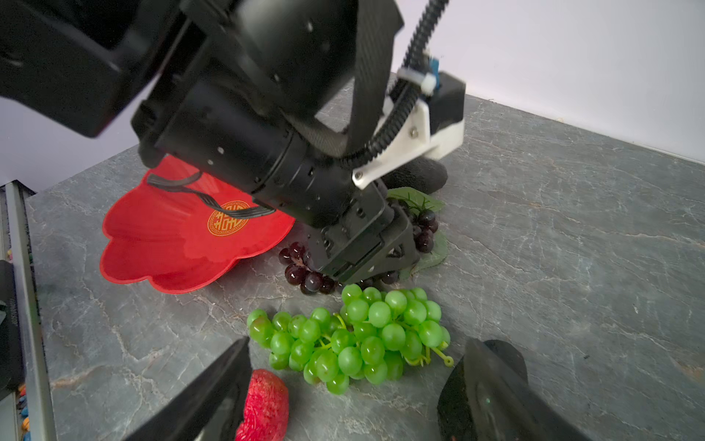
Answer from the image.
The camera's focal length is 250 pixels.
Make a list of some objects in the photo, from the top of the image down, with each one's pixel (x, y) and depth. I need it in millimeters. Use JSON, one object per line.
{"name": "red plastic plate", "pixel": [174, 242], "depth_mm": 326}
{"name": "green grape bunch", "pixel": [375, 333], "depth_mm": 194}
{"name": "red fruit", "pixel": [266, 411], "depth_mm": 172}

